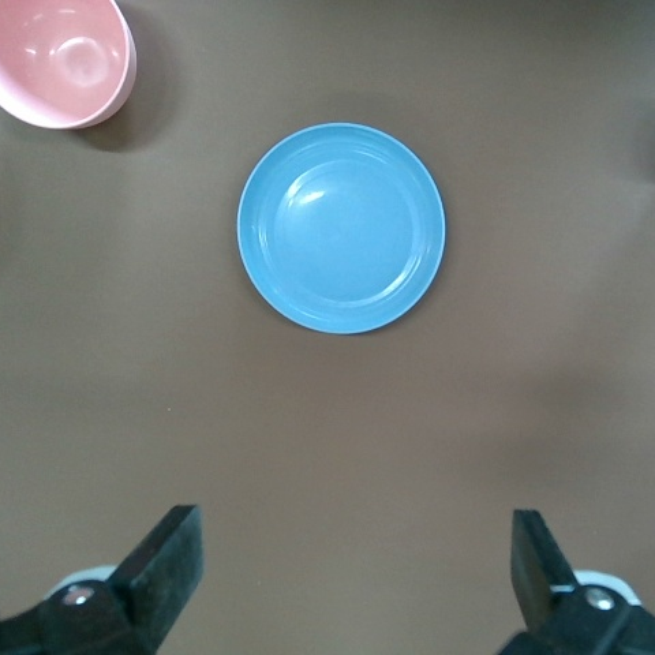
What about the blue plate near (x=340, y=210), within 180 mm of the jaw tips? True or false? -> false
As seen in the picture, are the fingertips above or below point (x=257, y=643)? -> above
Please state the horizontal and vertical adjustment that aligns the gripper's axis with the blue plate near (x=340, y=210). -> 41 mm left, 134 mm up
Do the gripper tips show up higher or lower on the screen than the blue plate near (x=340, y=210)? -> lower
